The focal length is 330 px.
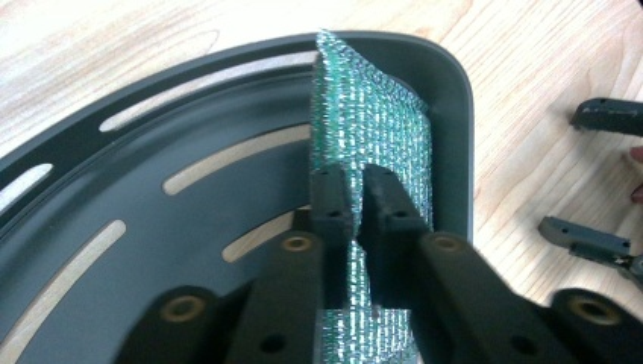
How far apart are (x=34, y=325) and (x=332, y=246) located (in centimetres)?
13.1

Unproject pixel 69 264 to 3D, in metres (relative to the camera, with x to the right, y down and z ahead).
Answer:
(-0.103, 0.033, 0.133)

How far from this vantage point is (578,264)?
215mm

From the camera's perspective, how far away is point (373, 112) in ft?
0.437

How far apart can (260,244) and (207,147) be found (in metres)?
0.052

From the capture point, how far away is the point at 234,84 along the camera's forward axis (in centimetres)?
15.7

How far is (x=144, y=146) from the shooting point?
0.473ft

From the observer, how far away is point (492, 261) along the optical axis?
0.195 meters

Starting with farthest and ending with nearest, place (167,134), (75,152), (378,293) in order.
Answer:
(167,134)
(75,152)
(378,293)

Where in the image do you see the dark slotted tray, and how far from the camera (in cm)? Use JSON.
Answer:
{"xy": [114, 197], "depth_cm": 13.9}

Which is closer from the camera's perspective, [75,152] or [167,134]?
[75,152]

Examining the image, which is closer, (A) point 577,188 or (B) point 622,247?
(B) point 622,247

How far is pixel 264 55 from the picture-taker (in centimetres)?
13.6

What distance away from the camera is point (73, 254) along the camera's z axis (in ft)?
0.437

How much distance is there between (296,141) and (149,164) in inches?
2.68

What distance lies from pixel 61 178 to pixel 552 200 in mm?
268

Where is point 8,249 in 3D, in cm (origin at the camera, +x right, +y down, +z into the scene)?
(-12.1, 2.6, 12.6)

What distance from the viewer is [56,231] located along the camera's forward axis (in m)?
0.132
